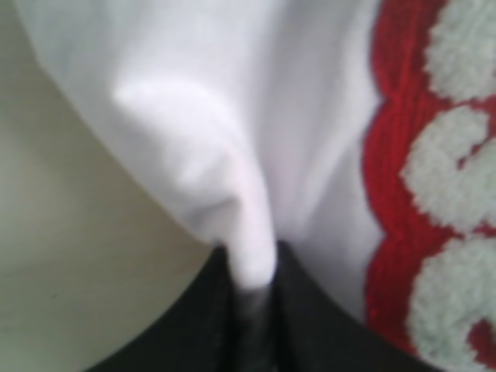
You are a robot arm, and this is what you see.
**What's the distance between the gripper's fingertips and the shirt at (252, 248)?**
21 mm.

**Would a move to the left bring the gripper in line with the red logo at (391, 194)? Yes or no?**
No.

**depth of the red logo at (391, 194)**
113 mm.

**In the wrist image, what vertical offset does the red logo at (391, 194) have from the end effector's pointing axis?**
Up by 25 mm.

